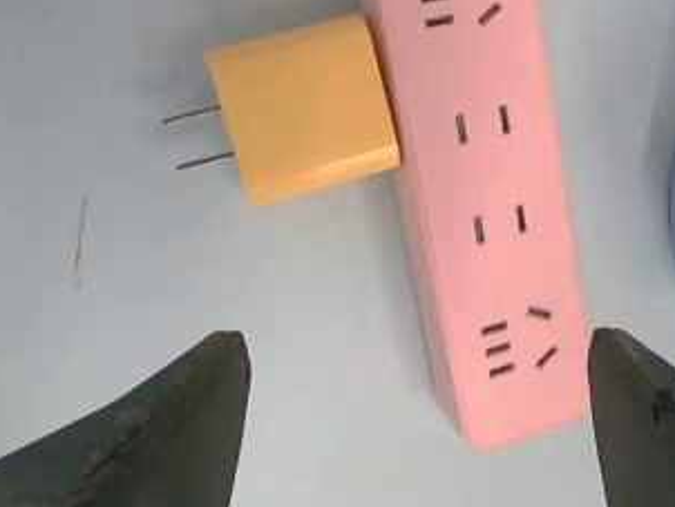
Let me know the depth of the spot at pixel (18, 264). (in millimetres) Number only. 246
Camera distance of the spot at pixel (12, 48) in millimetres? Number only. 235
Find the depth of the spot at pixel (177, 246). (in millimetres) Number only. 251
